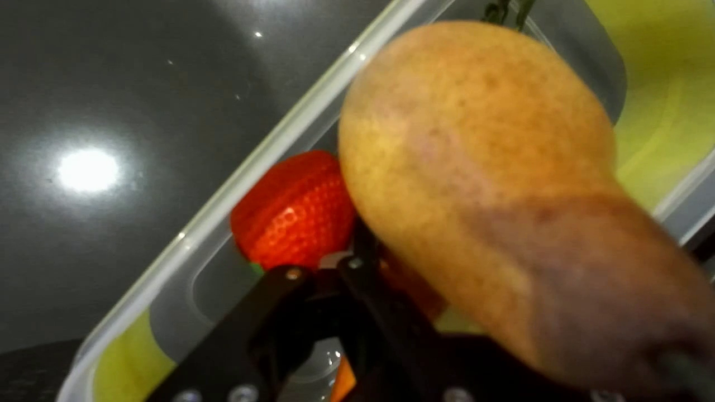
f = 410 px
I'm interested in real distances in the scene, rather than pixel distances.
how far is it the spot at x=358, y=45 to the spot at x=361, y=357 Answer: 0.130m
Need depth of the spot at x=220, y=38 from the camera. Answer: 0.175m
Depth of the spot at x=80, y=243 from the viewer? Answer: 0.186m
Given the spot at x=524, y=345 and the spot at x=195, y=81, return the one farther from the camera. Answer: The spot at x=195, y=81
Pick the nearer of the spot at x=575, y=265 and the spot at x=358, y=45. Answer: The spot at x=575, y=265
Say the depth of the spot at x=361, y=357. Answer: 0.107m
